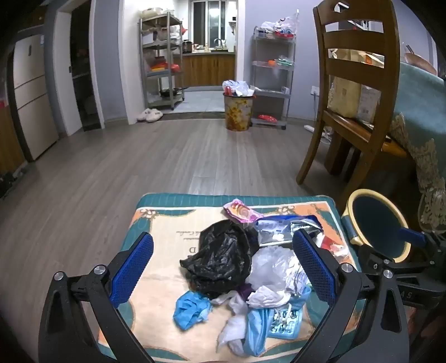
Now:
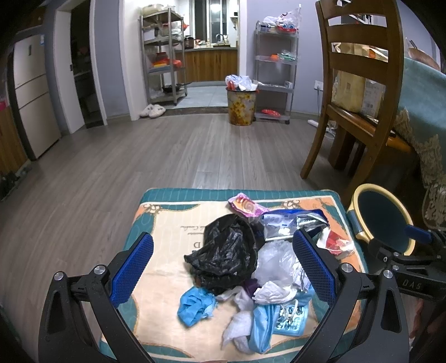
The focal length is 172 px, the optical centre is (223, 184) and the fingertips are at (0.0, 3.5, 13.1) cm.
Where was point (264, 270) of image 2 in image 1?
[258, 275]
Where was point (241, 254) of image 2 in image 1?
[236, 259]
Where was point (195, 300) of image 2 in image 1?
[190, 304]
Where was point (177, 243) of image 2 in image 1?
[172, 247]
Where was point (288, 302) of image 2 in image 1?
[281, 306]
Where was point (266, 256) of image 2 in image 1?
[260, 261]
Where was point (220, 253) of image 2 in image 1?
[215, 258]
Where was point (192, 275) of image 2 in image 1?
[188, 280]
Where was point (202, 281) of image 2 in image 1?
[197, 286]
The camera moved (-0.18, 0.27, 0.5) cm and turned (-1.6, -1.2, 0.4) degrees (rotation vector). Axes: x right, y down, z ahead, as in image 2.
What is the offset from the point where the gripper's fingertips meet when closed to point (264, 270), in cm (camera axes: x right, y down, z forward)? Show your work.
In image 1: (258, 275)
Lens distortion: too large to triangulate
Depth ≈ 19.0 cm
Right of the camera ≈ 5.1 cm
Down from the camera ≈ 10.7 cm
Offset = (right, down, depth) - fingertips = (5.1, 10.7, 19.0) - (0.0, 3.5, 13.1) = (5.1, 7.2, 5.9) cm
Between the fingers? no
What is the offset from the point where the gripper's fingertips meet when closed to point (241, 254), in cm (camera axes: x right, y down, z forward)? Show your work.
In image 1: (236, 259)
Lens distortion: small
With the camera's turn undone = (236, 259) rotated by (1.6, 1.2, -0.4) degrees = (240, 253)
Shift in x = 240 - 241 = -1 px, too small to triangulate
Depth ≈ 23.2 cm
Right of the camera ≈ 2.6 cm
Down from the camera ≈ 10.1 cm
Offset = (right, down, depth) - fingertips = (2.6, 10.1, 23.2) - (0.0, 3.5, 13.1) = (2.6, 6.6, 10.1) cm
Between the fingers? no
